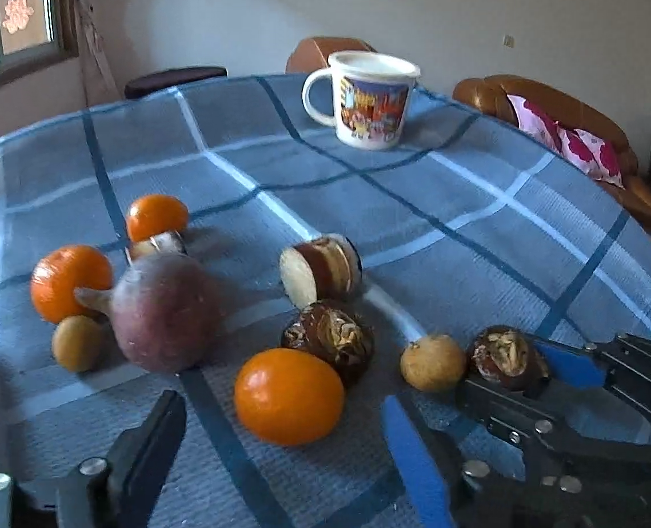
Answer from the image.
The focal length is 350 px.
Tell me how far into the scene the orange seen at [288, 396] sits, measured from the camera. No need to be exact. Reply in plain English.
110 millimeters, roughly.
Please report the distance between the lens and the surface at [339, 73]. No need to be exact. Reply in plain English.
Around 325 millimeters.
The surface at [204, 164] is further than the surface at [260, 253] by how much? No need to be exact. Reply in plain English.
I'd say 92 millimeters.
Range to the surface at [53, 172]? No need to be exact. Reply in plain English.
Close to 248 millimeters.
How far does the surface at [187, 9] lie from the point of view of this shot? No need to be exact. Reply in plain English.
Around 1773 millimeters.
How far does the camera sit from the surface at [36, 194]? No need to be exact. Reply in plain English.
Around 233 millimeters.
